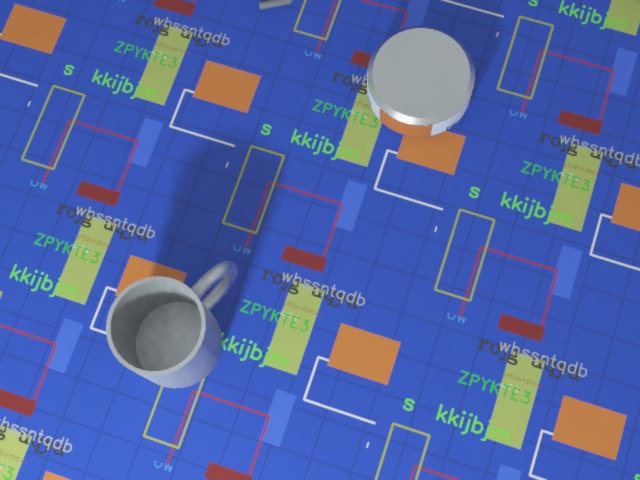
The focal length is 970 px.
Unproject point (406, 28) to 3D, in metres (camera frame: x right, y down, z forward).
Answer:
(0.069, -0.169, 0.776)

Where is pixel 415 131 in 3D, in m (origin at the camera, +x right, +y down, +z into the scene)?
(0.076, -0.086, 0.771)

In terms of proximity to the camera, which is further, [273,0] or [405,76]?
[273,0]

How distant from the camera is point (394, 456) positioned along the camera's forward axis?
72.4cm

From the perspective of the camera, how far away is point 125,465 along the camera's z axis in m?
0.73

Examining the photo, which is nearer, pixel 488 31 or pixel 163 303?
pixel 163 303

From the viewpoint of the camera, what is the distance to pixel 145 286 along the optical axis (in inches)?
27.19

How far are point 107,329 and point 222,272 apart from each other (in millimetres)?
90

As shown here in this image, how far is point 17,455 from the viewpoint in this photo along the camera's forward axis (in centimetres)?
73.6

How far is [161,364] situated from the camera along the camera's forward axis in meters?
0.74

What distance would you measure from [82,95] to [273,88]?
0.524ft

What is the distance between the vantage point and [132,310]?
71.6 centimetres

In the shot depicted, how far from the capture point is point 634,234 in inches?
29.89

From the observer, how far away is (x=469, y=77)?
2.496ft

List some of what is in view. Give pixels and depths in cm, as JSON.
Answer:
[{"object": "can", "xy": [420, 81], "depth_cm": 76.2}]

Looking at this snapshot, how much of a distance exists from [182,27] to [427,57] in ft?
0.69

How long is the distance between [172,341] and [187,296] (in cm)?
5.0

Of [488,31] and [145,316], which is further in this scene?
[488,31]
